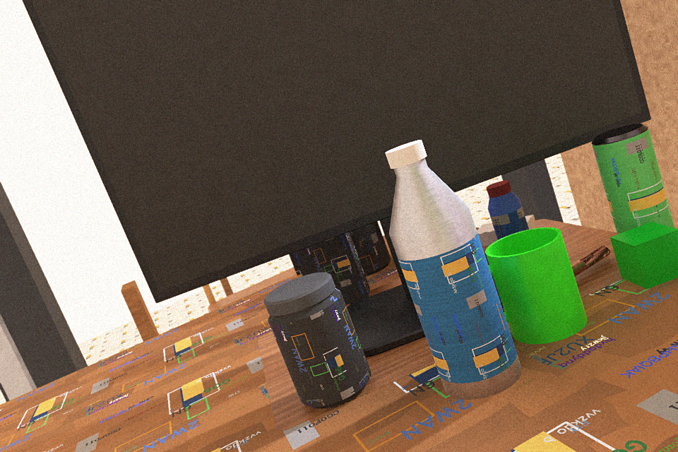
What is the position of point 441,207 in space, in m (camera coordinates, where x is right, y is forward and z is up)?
(0.077, 0.451, 0.014)

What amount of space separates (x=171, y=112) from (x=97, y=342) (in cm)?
441.7

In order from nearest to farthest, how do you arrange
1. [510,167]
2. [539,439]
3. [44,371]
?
1. [539,439]
2. [510,167]
3. [44,371]

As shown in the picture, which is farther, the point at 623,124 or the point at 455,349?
the point at 623,124

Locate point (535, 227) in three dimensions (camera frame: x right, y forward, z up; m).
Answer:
(0.276, 0.837, -0.001)

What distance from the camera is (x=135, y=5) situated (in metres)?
0.63

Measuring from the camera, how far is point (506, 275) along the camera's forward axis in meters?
0.52

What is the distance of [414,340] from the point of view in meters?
0.62

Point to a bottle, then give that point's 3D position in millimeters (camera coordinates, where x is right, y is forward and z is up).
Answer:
(449, 280), at (84, 454, -42)

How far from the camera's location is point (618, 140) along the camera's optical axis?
57.6 cm

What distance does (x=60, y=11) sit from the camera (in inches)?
24.51

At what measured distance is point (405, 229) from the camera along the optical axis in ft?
1.50

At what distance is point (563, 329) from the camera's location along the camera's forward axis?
51.5 cm

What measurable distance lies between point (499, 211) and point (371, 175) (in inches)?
7.82

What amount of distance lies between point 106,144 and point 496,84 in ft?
1.42

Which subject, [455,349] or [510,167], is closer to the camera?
[455,349]

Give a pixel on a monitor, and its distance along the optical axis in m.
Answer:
(317, 115), 0.657 m

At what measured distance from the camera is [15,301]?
7.217 ft

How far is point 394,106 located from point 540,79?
167 mm
